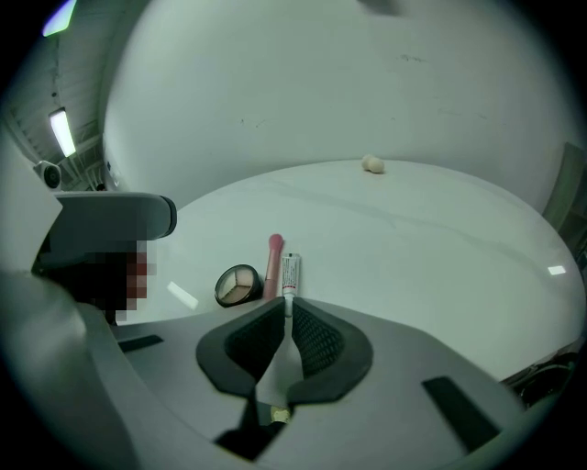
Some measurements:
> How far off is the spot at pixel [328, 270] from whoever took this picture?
14.6 centimetres
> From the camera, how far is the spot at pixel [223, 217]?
29.2 centimetres
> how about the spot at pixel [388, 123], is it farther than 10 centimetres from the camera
Yep
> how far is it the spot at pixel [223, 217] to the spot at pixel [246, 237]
11.9 centimetres
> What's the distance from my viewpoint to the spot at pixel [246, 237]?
21.5 centimetres
